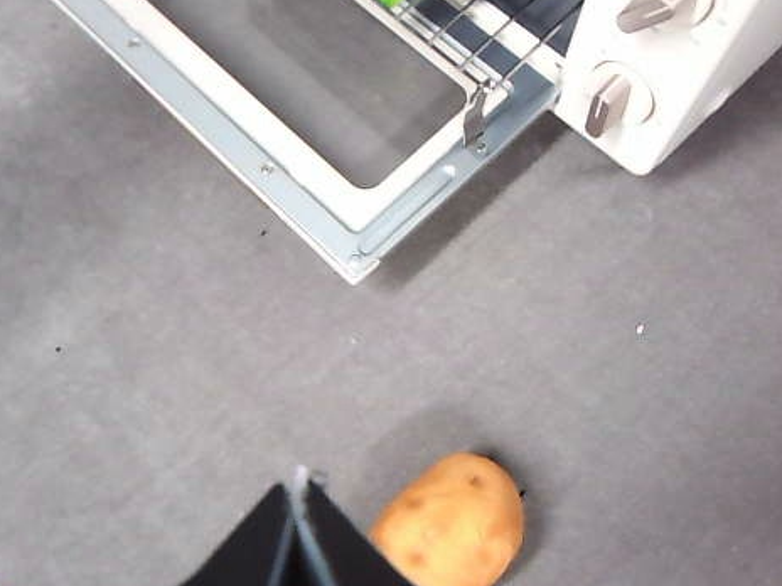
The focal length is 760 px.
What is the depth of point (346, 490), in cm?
42.6
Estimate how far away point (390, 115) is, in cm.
48.7
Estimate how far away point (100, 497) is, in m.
0.439
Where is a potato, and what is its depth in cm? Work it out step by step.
Location: (449, 529)
Edges: (413, 481), (505, 573)
Size in pixels = √((505 - 413)² + (573 - 481)²) = 130 px
Real size ≈ 6.1 cm
Distance from the camera = focal length · real size / size in pixels = 760 · 6.1 / 130 = 35.7 cm
